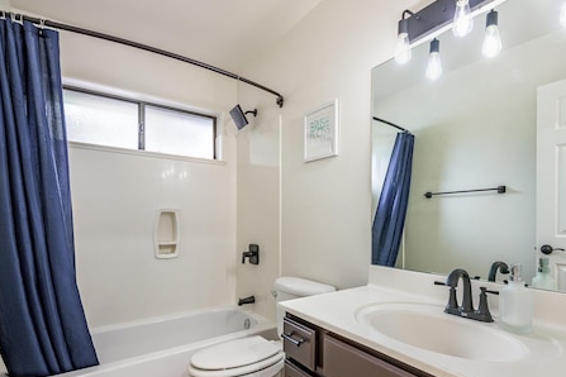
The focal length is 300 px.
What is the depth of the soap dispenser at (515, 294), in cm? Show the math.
Edge pixels: (516, 264), (516, 332)
Real size ~ 20.3 cm
Size in pixels = 332 - 264 = 68 px
Distance = focal length * real size / size in pixels = 300 * 20.3 / 68 = 89.6 cm
